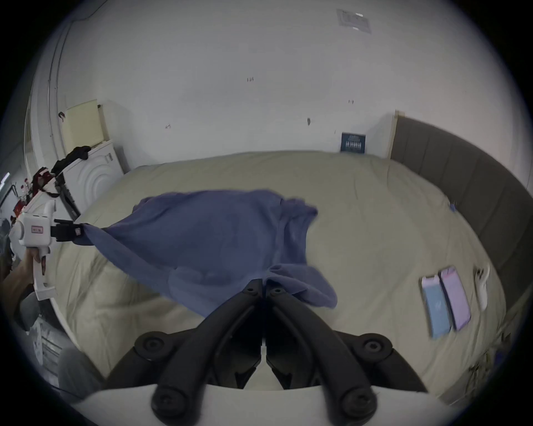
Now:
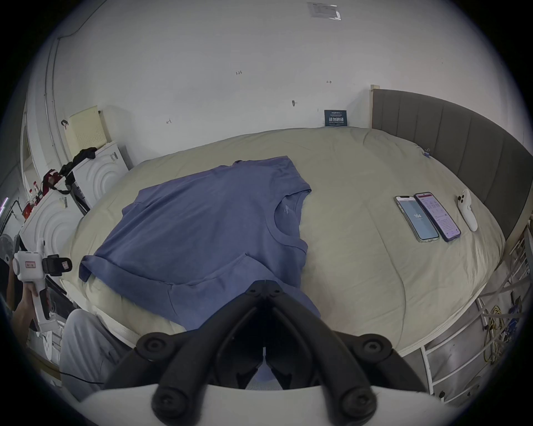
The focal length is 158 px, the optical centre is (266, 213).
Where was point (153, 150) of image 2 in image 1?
[151, 155]
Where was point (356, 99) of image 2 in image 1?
[378, 125]
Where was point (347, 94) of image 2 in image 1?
[369, 118]
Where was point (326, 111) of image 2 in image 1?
[343, 135]
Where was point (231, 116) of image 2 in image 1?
[238, 128]
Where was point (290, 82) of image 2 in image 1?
[308, 97]
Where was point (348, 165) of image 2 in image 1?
[373, 226]
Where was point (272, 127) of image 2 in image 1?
[282, 146]
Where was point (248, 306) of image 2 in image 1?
on the gripper
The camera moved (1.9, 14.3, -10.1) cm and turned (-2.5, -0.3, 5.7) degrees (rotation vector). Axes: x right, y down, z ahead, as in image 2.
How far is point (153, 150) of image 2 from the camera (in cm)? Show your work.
Same point in image 1: (151, 155)
Lens distortion: too large to triangulate
Depth ~ 112.8 cm
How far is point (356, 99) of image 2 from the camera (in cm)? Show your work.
Same point in image 1: (378, 125)
Lens distortion: too large to triangulate
Depth ~ 84.1 cm
